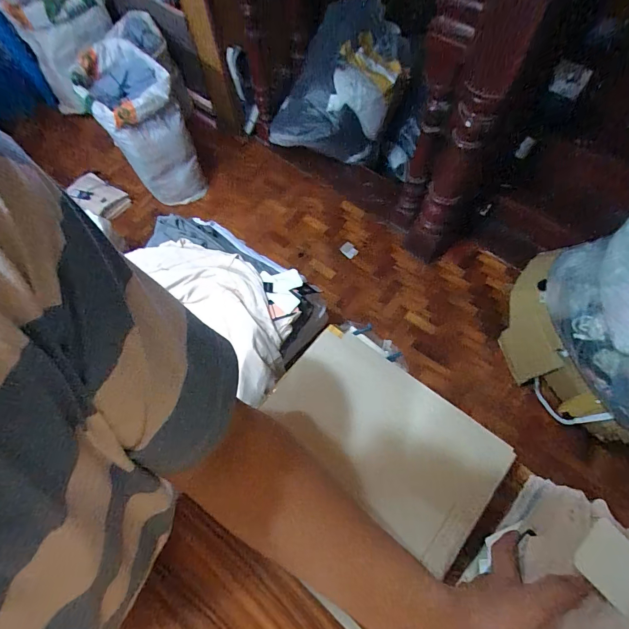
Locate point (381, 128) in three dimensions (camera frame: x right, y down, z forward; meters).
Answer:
(0.309, -0.861, 1.685)

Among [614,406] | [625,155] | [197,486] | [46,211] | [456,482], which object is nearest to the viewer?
[46,211]

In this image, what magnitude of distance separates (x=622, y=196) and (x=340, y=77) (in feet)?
3.866

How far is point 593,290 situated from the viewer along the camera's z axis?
1.026m

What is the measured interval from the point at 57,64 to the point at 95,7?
30.4 centimetres

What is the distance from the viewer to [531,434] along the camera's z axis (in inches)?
51.81

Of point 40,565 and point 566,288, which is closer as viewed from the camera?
point 40,565

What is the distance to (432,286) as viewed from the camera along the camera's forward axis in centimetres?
154.4

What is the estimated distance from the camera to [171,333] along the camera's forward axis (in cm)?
26.5

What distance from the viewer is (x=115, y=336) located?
21.4cm

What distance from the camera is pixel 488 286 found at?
157.1cm

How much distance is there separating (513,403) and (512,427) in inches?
3.61

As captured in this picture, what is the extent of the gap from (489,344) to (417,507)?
3.669 feet

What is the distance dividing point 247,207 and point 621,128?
4.723ft

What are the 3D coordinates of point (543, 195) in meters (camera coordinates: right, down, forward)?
(0.898, -0.466, 1.427)

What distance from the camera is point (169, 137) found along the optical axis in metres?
1.365

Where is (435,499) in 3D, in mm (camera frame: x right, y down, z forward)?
(142, 218, 427)

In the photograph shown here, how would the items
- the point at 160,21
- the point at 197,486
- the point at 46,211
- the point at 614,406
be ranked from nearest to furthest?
the point at 46,211 < the point at 197,486 < the point at 614,406 < the point at 160,21

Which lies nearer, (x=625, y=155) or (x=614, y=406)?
(x=614, y=406)

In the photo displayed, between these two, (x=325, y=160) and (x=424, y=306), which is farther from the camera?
(x=325, y=160)

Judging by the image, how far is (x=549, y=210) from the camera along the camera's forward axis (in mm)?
1468

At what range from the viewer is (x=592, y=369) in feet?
3.379

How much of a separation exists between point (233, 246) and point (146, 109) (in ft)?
2.396
